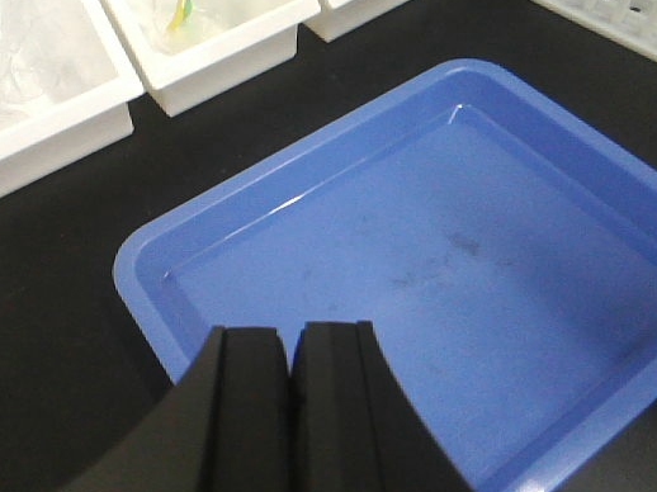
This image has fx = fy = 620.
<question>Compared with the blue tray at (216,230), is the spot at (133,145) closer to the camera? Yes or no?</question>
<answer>No.</answer>
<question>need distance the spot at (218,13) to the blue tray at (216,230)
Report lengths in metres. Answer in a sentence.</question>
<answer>It's about 0.247 m.</answer>
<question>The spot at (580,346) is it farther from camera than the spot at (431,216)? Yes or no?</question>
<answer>No.</answer>
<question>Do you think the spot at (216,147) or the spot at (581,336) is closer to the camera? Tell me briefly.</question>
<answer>the spot at (581,336)</answer>
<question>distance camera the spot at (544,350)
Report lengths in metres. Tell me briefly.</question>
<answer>Close to 0.384 m.</answer>
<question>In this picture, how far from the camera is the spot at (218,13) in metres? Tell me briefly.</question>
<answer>Around 0.562 m.</answer>
